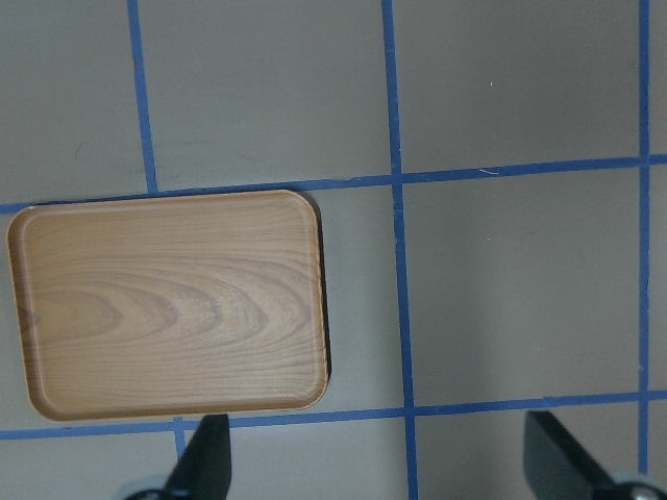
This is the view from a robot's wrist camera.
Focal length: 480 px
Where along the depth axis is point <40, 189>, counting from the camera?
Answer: 485 millimeters
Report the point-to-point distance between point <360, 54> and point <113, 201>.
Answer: 284 millimeters
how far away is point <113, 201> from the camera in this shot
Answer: 485 millimeters
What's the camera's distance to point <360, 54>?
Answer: 467 millimeters
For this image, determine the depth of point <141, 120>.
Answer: 477 millimeters
